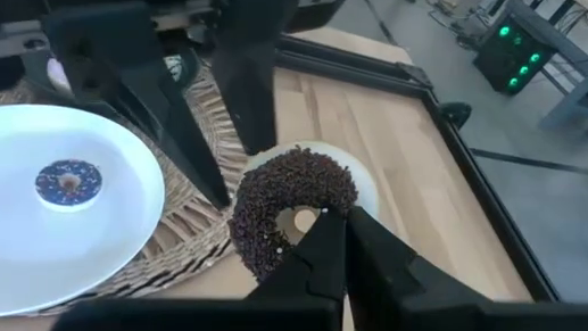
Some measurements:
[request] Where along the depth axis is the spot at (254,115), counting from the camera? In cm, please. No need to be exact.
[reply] 15 centimetres.
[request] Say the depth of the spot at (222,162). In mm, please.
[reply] 408 millimetres.
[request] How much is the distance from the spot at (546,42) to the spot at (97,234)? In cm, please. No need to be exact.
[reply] 373 centimetres.
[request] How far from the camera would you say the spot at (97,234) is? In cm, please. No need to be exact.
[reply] 30 centimetres.
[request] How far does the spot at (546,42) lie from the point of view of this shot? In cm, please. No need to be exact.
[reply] 304 centimetres.
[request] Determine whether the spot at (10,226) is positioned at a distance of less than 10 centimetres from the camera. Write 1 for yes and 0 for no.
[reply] 0
